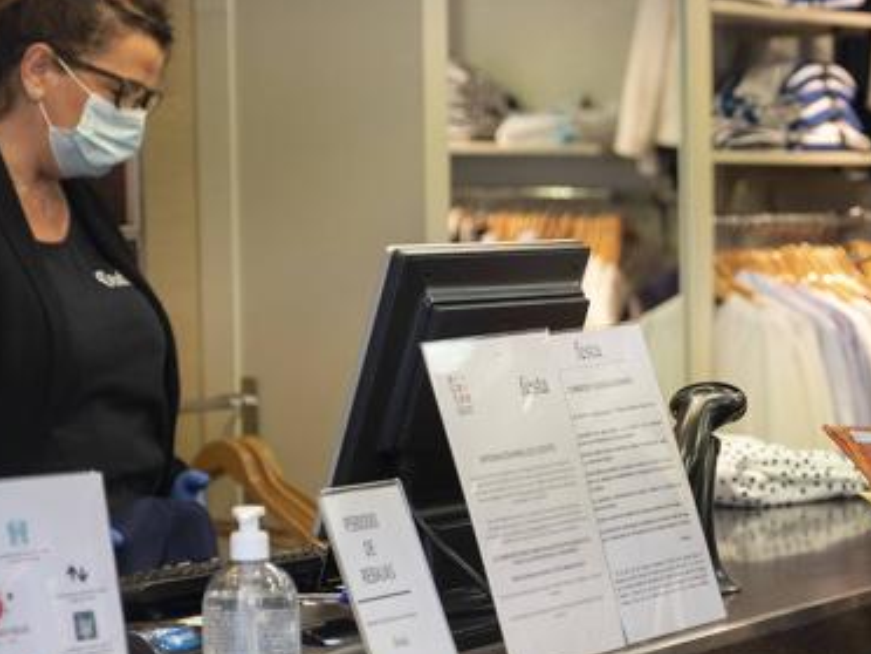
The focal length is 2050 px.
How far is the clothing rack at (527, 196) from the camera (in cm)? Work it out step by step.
Endpoints: (451, 198), (625, 195)
Physical span: about 42.1 cm
Span in the image = sqrt((625 - 451)^2 + (198 - 195)^2) = 174 px
Depth = focal length * physical span / span in the image = 2050 * 42.1 / 174 = 496.0 cm
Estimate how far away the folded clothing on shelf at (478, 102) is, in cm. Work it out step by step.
Endpoints: (456, 57), (456, 140)
Physical span: about 19.2 cm
Span in the image = 140 - 57 = 83 px
Depth = focal length * physical span / span in the image = 2050 * 19.2 / 83 = 474.2 cm
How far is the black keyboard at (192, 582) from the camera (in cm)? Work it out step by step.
Endpoints: (121, 602), (334, 564)
Physical span: about 25.1 cm
Span in the image = sqrt((334 - 121)^2 + (602 - 564)^2) = 216 px
Depth = focal length * physical span / span in the image = 2050 * 25.1 / 216 = 238.2 cm
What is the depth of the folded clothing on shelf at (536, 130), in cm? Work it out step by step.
Endpoints: (494, 132), (578, 132)
Physical span: about 20.4 cm
Span in the image = 578 - 494 = 84 px
Depth = focal length * physical span / span in the image = 2050 * 20.4 / 84 = 497.9 cm
